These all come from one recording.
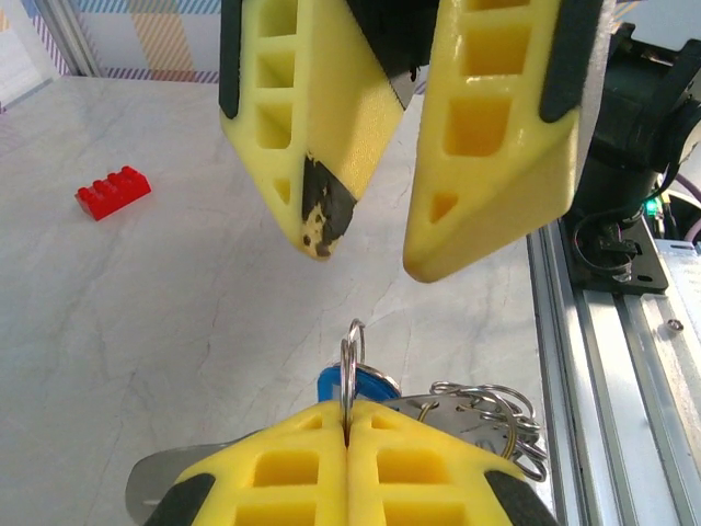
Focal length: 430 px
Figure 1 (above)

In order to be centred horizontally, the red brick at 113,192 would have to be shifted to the right.
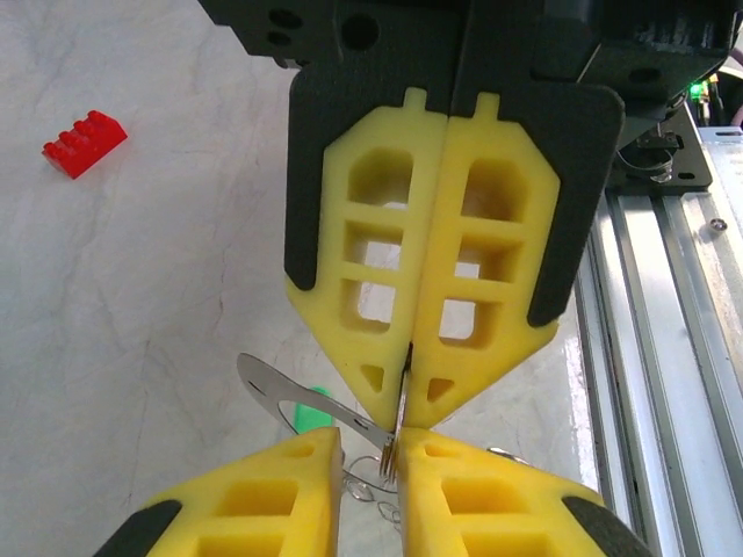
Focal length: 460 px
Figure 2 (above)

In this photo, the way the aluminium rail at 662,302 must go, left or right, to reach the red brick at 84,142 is left.
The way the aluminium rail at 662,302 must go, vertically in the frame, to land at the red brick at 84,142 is up.
